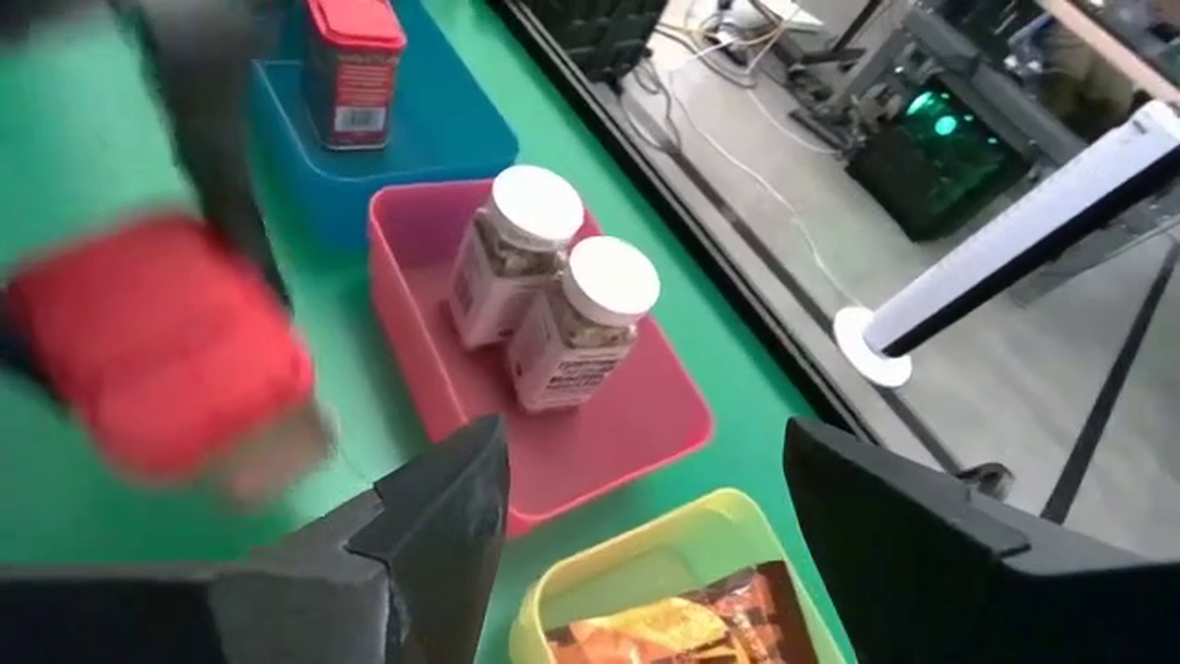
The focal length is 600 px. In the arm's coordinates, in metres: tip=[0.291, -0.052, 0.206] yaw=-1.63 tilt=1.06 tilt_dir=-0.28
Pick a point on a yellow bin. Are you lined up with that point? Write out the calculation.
Yellow bin: pixel (710, 537)
Going straight down, the gripper lands at: (442, 652)
Gap right in the picture: about 0.125 m
Gap up in the picture: about 0.057 m
Picture right, in the arm's axes = (cos(yaw), sin(yaw)) = (cos(-1.63), sin(-1.63)) = (-0.059, -0.998)
Picture up, in the arm's axes = (-sin(yaw), cos(yaw)) = (0.998, -0.059)
Move = gap right * picture right + gap up * picture up = 0.125 * (-0.059, -0.998) + 0.057 * (0.998, -0.059) = (0.050, -0.128) m
Target = tip + move = (0.291, -0.052) + (0.050, -0.128) = (0.341, -0.180) m
Distance to move = sqrt(0.050^2 + (-0.128)^2) = 0.137 m
Lined up (within 0.02 m)? 0.137 >= 0.02, so no
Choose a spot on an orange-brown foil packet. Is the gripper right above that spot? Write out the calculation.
Orange-brown foil packet: pixel (731, 624)
Going straight down, the gripper lands at: (442, 652)
Gap right in the picture: about 0.122 m
Gap up in the picture: about 0.012 m
Picture right, in the arm's axes = (cos(yaw), sin(yaw)) = (cos(-1.63), sin(-1.63)) = (-0.059, -0.998)
Picture up, in the arm's axes = (-sin(yaw), cos(yaw)) = (0.998, -0.059)
Move = gap right * picture right + gap up * picture up = 0.122 * (-0.059, -0.998) + 0.012 * (0.998, -0.059) = (0.005, -0.122) m
Target = tip + move = (0.291, -0.052) + (0.005, -0.122) = (0.296, -0.174) m
Distance to move = sqrt(0.005^2 + (-0.122)^2) = 0.122 m
Lined up (within 0.02 m)? 0.122 >= 0.02, so no
